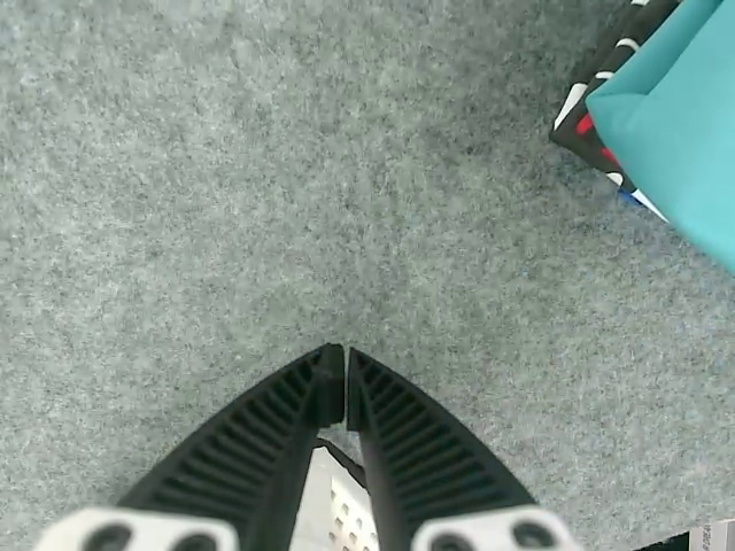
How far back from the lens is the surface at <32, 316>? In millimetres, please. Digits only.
232
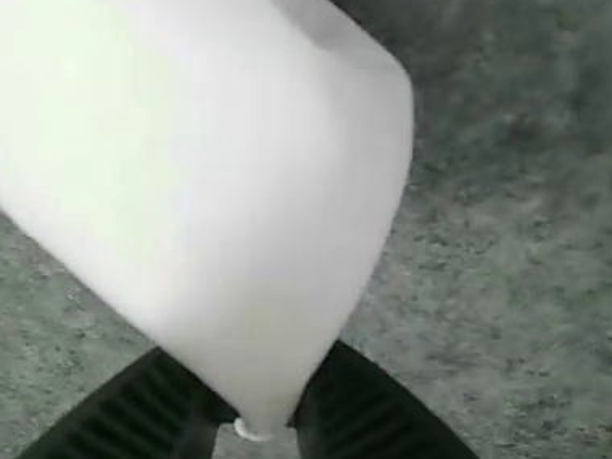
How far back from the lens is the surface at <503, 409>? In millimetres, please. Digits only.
201
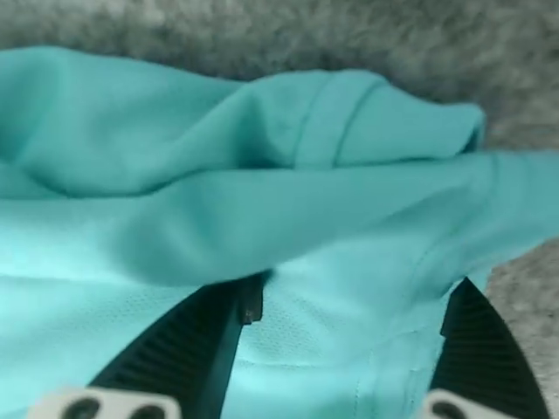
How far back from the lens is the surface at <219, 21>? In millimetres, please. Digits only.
78
